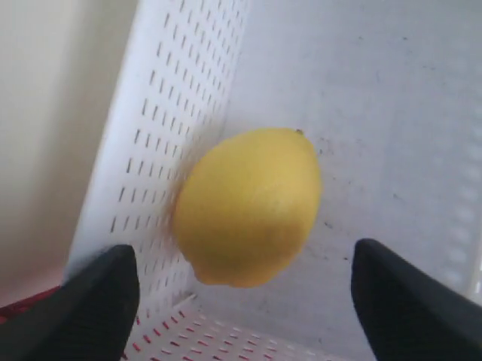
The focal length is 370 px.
**Question:** distance camera the lemon located at (248, 203)
In m, please.
**Answer:** 0.132 m

**Question:** Let's figure out how wide the lemon located at (248, 203) is. In m, please.
**Answer:** 0.056 m

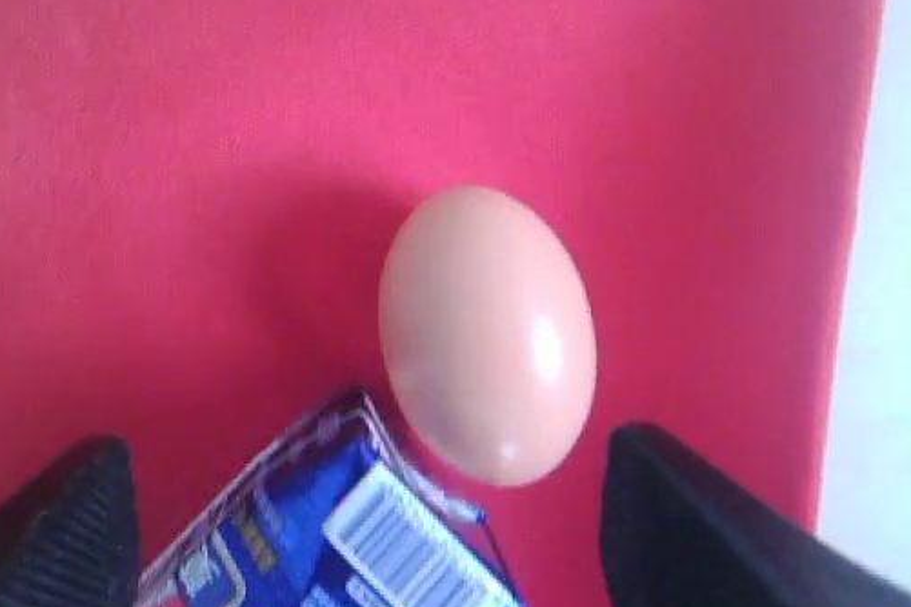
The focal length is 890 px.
**Question:** distance camera the milk carton located at (326, 591)
In m, please.
**Answer:** 0.153 m

**Question:** Let's figure out how wide the egg located at (488, 333) is. In m, please.
**Answer:** 0.040 m

